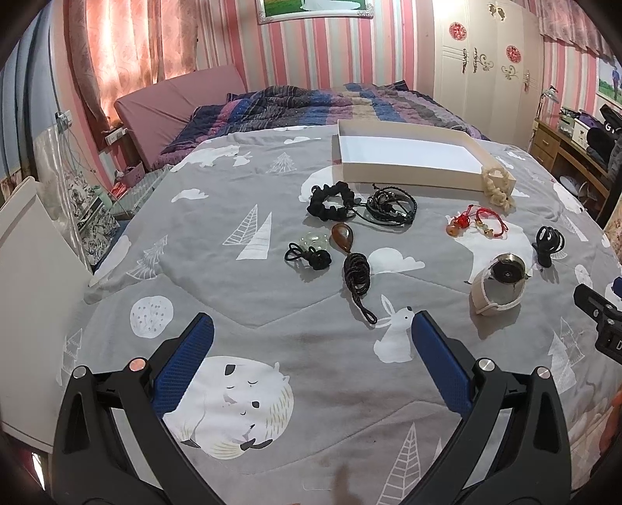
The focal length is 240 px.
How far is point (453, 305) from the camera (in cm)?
19.7
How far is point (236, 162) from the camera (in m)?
0.440
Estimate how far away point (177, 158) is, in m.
1.229
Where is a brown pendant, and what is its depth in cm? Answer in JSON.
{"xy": [342, 234], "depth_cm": 26.6}
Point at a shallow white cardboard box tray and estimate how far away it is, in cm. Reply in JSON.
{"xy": [376, 151], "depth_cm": 43.2}
